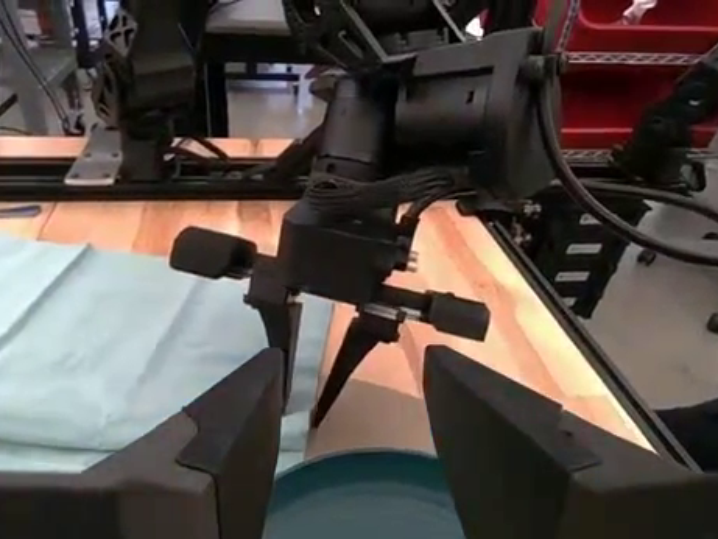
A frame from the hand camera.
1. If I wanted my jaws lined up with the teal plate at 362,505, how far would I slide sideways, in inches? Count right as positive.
0.7
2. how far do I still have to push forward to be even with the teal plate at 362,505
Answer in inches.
4.5
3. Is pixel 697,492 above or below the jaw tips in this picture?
below
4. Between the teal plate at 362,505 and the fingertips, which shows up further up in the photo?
the fingertips
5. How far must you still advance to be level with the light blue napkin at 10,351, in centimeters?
22.3
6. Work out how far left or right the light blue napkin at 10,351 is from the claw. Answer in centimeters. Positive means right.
-22.5
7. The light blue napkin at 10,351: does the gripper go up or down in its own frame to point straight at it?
down
